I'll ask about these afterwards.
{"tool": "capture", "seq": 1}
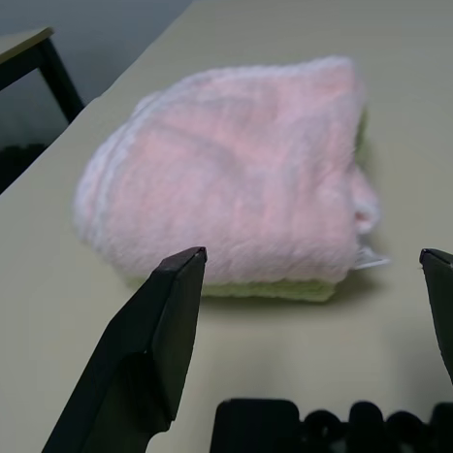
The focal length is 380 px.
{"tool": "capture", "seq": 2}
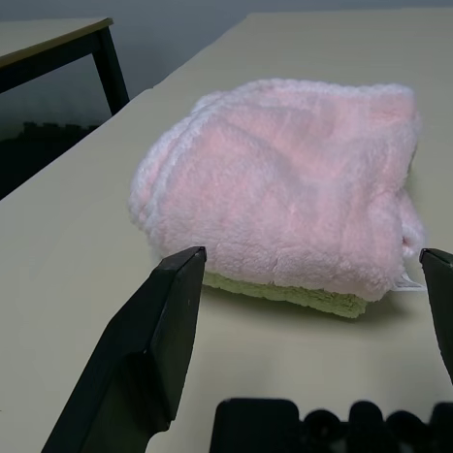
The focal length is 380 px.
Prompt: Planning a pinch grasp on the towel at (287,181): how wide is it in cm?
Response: about 14.3 centimeters

